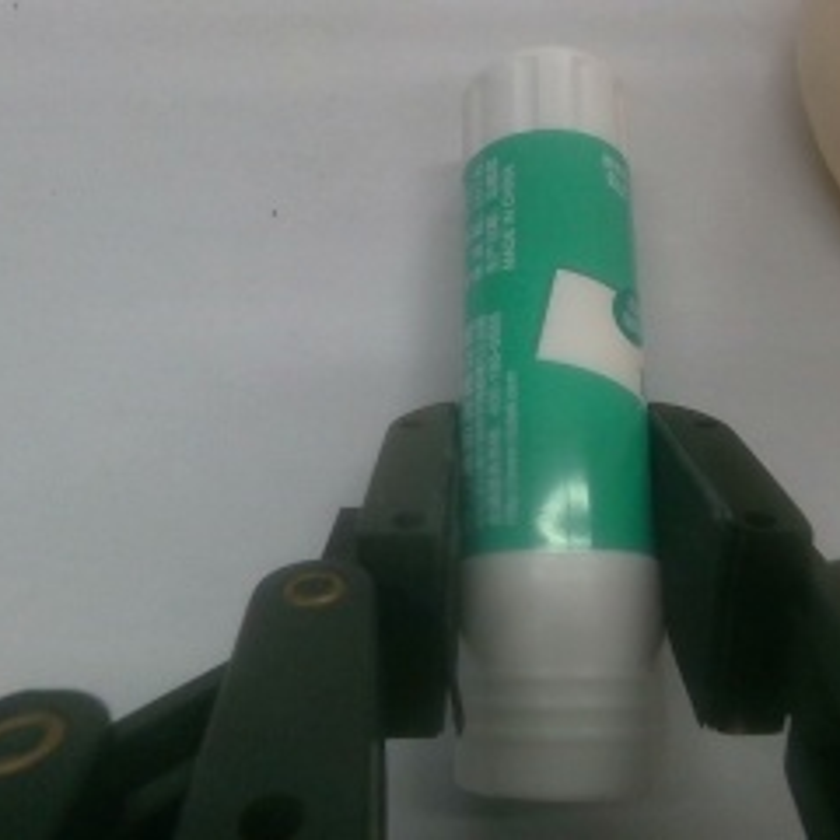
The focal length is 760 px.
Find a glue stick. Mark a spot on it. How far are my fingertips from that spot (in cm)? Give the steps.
Where the fingertips would meet: pixel (545, 470), depth ~ 11.4 cm
Glue stick: pixel (558, 579), depth ~ 8.0 cm
Forward = object depth - fingertip depth = 8.0 - 11.4 = -3.4 cm
Right of the fingertips ~ -0.1 cm
Down from the fingertips ~ 0.9 cm
Distance = sqrt(forward**2 + right**2 + down**2) = sqrt((-3.4)**2 + (-0.1)**2 + 0.9**2) = 3.5 cm
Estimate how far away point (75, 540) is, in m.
0.110
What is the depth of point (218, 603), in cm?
10.8
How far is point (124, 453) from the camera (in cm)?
11.4
